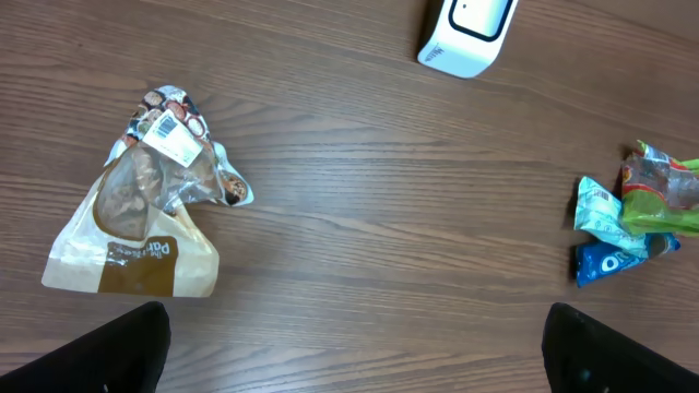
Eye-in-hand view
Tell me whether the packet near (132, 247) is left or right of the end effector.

left

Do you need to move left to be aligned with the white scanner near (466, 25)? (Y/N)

N

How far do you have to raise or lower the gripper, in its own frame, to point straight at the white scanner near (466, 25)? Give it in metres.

up 0.072

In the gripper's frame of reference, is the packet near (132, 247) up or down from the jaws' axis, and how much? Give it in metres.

down 0.123

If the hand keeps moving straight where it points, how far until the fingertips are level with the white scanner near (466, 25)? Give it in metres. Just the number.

0.395

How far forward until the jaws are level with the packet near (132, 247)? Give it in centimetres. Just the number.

21.7

